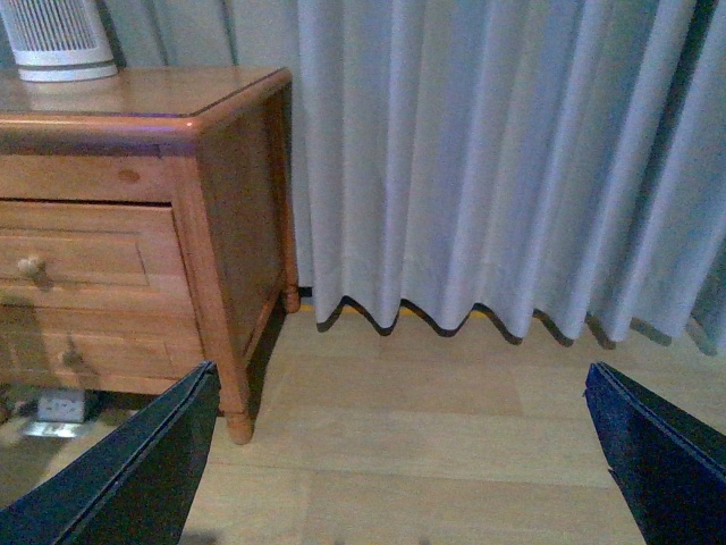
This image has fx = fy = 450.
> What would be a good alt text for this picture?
A wooden chest of drawers stands beside long, pale curtains in a room with a light wood-look floor.
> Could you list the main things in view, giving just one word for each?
Dresser, curtains, floor
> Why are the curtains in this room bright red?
They aren't red; the curtains are a pale bluish grey.
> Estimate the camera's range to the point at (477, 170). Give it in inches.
30 inches.
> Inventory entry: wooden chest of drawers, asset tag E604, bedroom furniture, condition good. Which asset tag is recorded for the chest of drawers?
E604
